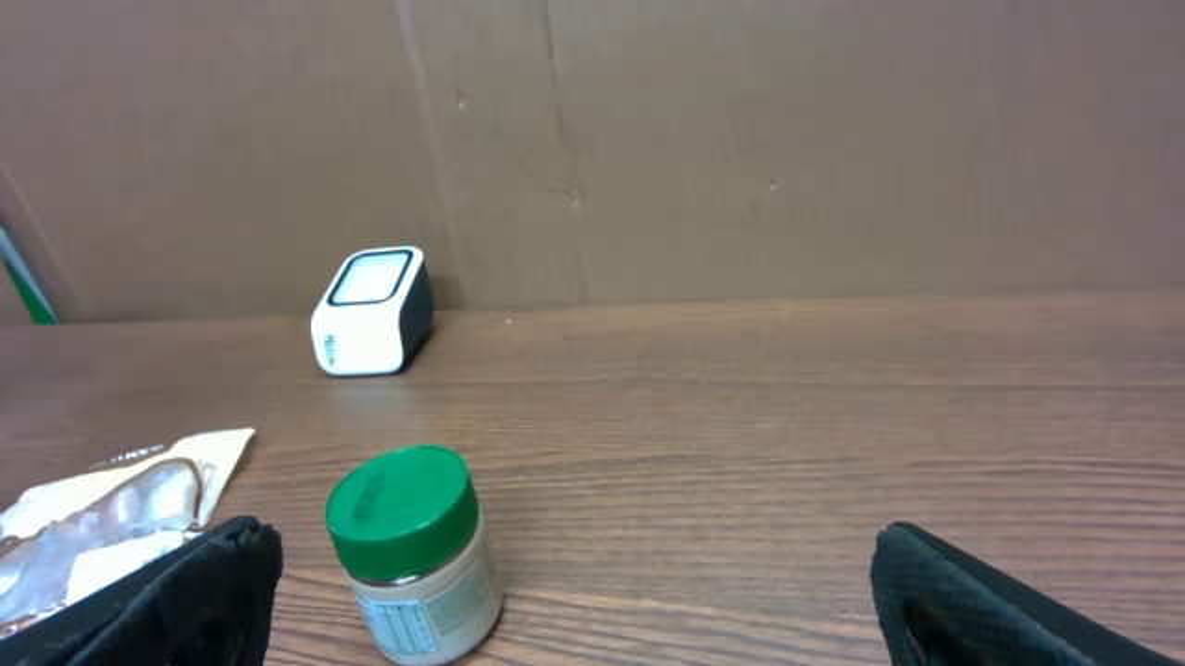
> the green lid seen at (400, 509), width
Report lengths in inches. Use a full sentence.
To grasp the green lid seen at (400, 509), the gripper must open about 2.4 in.
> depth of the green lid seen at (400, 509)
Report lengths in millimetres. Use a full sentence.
The distance from the camera to the green lid seen at (400, 509) is 263 mm.
